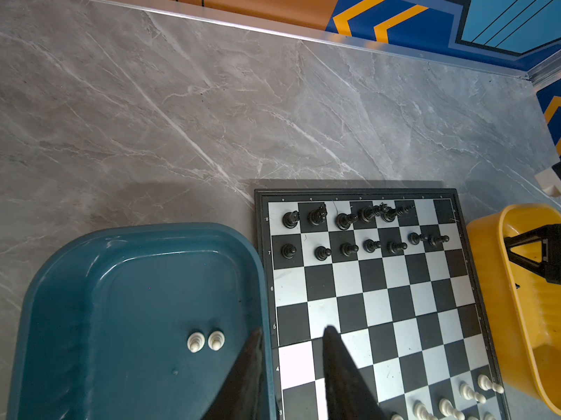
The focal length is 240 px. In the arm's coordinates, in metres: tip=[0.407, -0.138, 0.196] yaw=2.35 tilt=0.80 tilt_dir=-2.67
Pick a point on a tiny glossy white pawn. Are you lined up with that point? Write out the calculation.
Tiny glossy white pawn: pixel (196, 340)
Spot straight below the gripper: (242, 303)
Error right in the image ≈ -0.043 m
Error up in the image ≈ -0.029 m
Image right, in the arm's axes = (cos(yaw), sin(yaw)) = (cos(2.35), sin(2.35)) = (-0.703, 0.711)
Image up, in the arm's axes = (-sin(yaw), cos(yaw)) = (-0.711, -0.703)
Move = error right × image right + error up × image up = -0.043 × (-0.703, 0.711) + (-0.029) × (-0.711, -0.703) = (0.051, -0.010) m
Goal = tip + move = (0.407, -0.138) + (0.051, -0.010) = (0.458, -0.148) m
Distance to move = √(0.051² + (-0.010)²) = 0.052 m
Lined up (within 0.02 m)? 0.052 ≥ 0.02, so no
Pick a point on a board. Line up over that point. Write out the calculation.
Board: pixel (401, 305)
Spot straight below the gripper: (242, 303)
Error right in the image ≈ 0.194 m
Error up in the image ≈ -0.007 m
Image right, in the arm's axes = (cos(yaw), sin(yaw)) = (cos(2.35), sin(2.35)) = (-0.703, 0.711)
Image up, in the arm's axes = (-sin(yaw), cos(yaw)) = (-0.711, -0.703)
Move = error right × image right + error up × image up = 0.194 × (-0.703, 0.711) + (-0.007) × (-0.711, -0.703) = (-0.131, 0.143) m
Goal = tip + move = (0.407, -0.138) + (-0.131, 0.143) = (0.276, 0.005) m
Distance to move = √((-0.131)² + 0.143²) = 0.194 m
Lined up already (within 0.02 m)? 0.194 ≥ 0.02, so no
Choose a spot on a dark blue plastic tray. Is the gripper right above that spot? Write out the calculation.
Dark blue plastic tray: pixel (135, 286)
Spot straight below the gripper: (242, 303)
Error right in the image ≈ -0.103 m
Error up in the image ≈ 0.018 m
Image right, in the arm's axes = (cos(yaw), sin(yaw)) = (cos(2.35), sin(2.35)) = (-0.703, 0.711)
Image up, in the arm's axes = (-sin(yaw), cos(yaw)) = (-0.711, -0.703)
Move = error right × image right + error up × image up = -0.103 × (-0.703, 0.711) + 0.018 × (-0.711, -0.703) = (0.060, -0.086) m
Goal = tip + move = (0.407, -0.138) + (0.060, -0.086) = (0.467, -0.224) m
Distance to move = √(0.060² + (-0.086)²) = 0.105 m
Lined up (within 0.02 m)? 0.105 ≥ 0.02, so no
